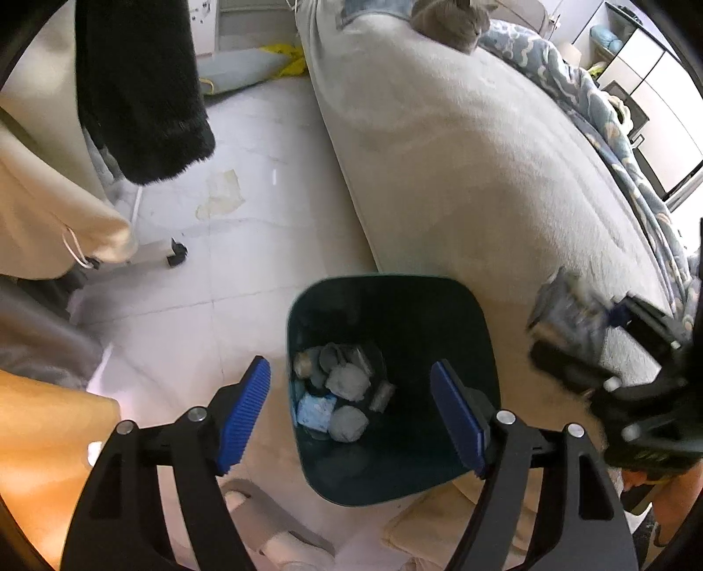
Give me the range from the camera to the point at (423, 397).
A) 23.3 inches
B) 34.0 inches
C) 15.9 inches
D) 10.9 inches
C) 15.9 inches
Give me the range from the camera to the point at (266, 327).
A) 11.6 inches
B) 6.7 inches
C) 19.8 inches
C) 19.8 inches
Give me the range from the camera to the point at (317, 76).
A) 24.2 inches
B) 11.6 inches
A) 24.2 inches
